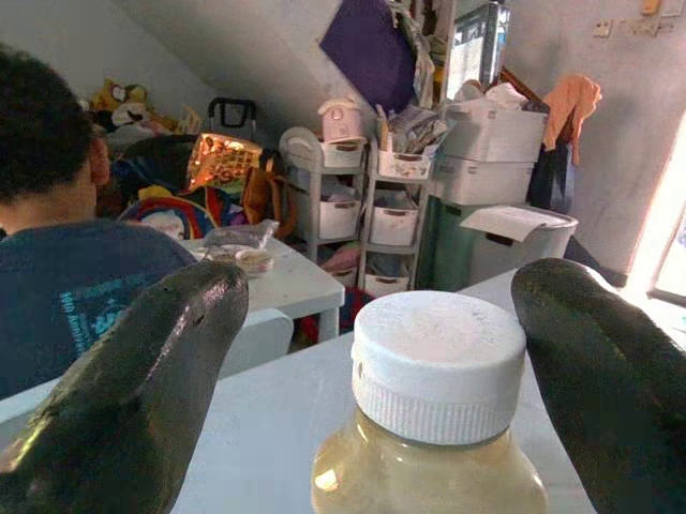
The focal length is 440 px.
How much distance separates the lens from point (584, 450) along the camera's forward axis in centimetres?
7.6

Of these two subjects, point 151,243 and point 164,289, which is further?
point 151,243

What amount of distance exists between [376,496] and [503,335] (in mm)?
41

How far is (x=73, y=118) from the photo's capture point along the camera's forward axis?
567 millimetres

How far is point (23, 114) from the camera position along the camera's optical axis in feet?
1.701

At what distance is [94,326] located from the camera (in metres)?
0.531

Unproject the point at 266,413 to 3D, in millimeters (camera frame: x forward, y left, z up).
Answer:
(284, 50, -107)

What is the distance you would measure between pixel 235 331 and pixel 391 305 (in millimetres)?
36

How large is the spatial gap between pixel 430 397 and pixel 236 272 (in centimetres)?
4.8

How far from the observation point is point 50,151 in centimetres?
54.6

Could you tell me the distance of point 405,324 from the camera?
0.090 m

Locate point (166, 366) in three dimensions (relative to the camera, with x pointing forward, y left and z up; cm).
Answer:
(6.2, 2.5, -1.7)

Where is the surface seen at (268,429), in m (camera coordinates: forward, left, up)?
(0.270, 0.046, -0.111)

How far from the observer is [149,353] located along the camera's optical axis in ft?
0.200

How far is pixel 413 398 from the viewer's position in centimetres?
7.7

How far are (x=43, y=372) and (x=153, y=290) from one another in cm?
54.5

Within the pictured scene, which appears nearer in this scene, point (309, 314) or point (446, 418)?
point (446, 418)

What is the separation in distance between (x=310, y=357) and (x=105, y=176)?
49.3cm

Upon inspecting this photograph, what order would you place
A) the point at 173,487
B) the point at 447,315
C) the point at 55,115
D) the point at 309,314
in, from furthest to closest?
the point at 309,314, the point at 55,115, the point at 447,315, the point at 173,487

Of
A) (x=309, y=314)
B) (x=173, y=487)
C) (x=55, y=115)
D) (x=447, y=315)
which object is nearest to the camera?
(x=173, y=487)

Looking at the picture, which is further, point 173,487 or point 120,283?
point 120,283

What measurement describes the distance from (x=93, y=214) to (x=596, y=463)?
2.282 ft

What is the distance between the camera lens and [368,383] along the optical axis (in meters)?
0.084
